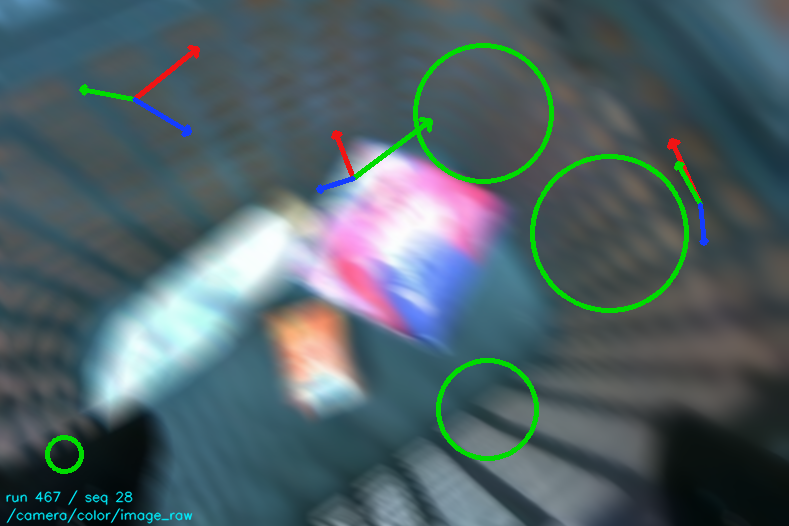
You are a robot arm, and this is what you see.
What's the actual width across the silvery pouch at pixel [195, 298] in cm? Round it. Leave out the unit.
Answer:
6
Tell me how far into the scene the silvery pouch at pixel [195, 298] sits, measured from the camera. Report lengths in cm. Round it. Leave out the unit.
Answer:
34
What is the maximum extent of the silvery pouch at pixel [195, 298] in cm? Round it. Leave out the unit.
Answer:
21
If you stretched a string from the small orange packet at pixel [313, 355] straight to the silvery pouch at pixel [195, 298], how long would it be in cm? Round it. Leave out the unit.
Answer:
10
